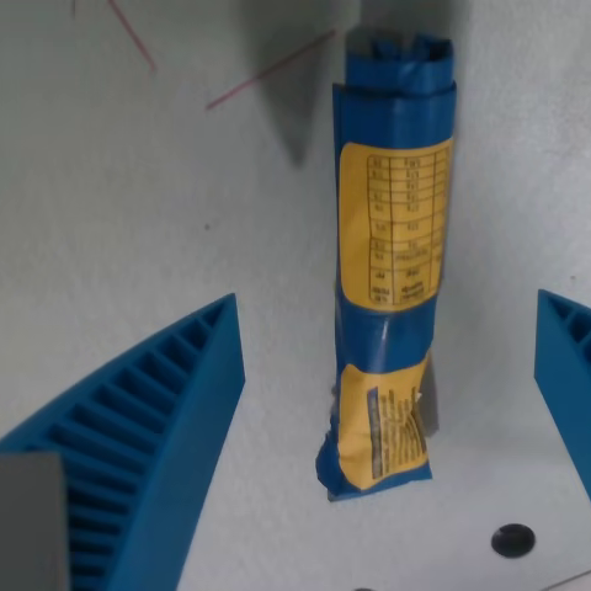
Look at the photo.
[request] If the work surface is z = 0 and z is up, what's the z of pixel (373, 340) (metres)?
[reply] 0.034
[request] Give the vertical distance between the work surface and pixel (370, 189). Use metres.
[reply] 0.033
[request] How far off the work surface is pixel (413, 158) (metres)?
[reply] 0.036
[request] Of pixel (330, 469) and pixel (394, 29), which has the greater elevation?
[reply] pixel (330, 469)
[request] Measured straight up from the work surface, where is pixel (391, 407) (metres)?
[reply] 0.033
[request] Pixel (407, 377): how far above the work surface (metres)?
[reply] 0.033
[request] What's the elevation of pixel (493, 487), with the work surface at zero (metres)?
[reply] 0.000
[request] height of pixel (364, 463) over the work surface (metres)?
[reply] 0.031
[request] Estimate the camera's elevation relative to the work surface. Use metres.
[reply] 0.233
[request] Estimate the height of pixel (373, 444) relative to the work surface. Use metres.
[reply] 0.032
